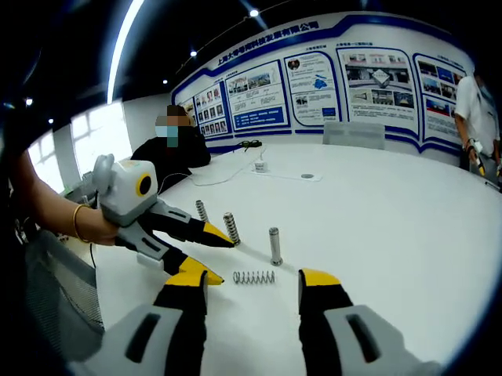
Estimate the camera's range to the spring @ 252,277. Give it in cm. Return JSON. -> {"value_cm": 19}
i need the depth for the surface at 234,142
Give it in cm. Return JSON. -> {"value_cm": 312}
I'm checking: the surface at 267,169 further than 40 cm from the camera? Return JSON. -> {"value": true}
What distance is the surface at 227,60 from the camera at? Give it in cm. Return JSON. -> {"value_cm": 226}
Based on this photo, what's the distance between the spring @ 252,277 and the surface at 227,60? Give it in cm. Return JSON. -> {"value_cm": 333}
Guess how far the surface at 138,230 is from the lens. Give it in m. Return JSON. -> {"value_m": 0.15}
